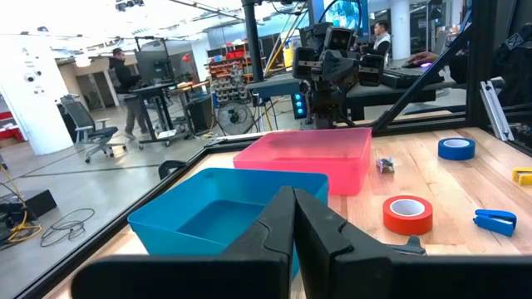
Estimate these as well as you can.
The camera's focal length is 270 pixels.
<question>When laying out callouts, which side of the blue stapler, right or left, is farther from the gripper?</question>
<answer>right</answer>
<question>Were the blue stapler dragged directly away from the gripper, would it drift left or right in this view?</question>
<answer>right</answer>
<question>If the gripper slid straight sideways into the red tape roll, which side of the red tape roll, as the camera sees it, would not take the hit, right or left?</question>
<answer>right</answer>
